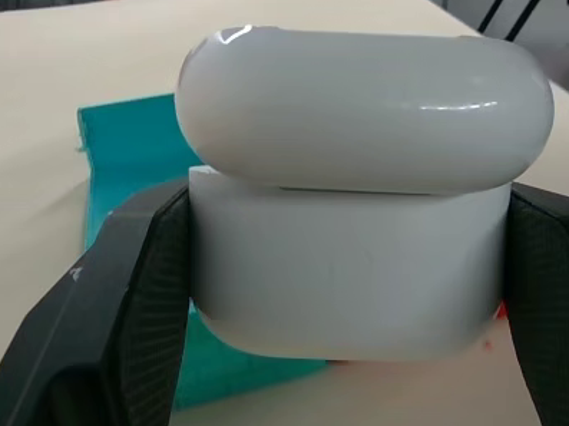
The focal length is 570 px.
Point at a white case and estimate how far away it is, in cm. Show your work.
Location: (363, 202)
Edges: (351, 359), (368, 35)
Size in pixels = √((368 − 351)² + (359 − 35)²) = 324 px
Real size ≈ 4.9 cm
Depth = focal length × real size / size in pixels = 570 × 4.9 / 324 = 8.6 cm
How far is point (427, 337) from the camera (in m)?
0.09
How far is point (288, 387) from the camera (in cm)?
16.9
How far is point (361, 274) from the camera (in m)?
0.08
